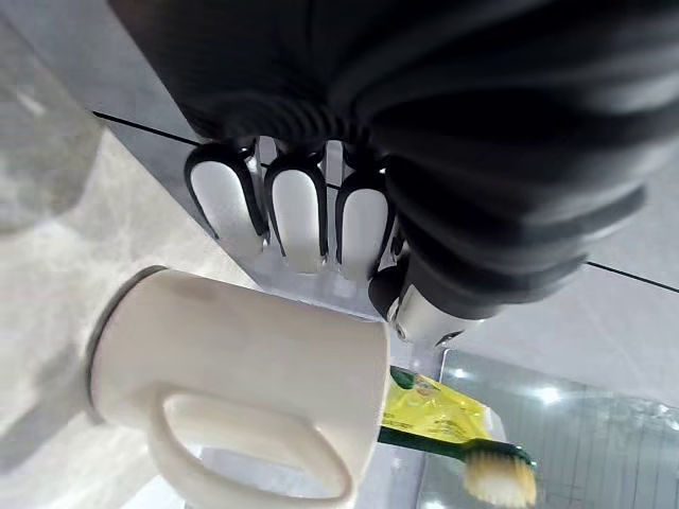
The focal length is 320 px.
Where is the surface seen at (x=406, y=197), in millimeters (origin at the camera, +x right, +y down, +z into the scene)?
(13, -15, 70)

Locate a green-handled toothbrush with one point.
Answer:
(499, 471)

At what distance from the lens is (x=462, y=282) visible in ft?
0.25

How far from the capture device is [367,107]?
0.06m

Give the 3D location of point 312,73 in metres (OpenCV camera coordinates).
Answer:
(-0.007, -0.037, 0.060)

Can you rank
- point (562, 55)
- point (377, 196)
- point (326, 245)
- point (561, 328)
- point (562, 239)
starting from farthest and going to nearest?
point (561, 328)
point (326, 245)
point (377, 196)
point (562, 239)
point (562, 55)

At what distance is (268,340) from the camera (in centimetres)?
12.8

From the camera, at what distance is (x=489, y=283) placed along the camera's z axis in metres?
0.07

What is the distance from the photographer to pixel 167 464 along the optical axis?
0.11m

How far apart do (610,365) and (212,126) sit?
2.184 ft

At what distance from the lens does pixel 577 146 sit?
49 mm

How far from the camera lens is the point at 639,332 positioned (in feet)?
1.74

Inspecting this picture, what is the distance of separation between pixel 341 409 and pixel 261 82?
10.9 cm

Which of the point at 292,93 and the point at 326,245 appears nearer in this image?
the point at 292,93

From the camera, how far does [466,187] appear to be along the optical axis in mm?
60

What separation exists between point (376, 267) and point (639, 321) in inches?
25.07

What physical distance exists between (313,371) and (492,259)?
0.274 ft

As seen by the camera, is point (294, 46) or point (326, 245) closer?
point (294, 46)
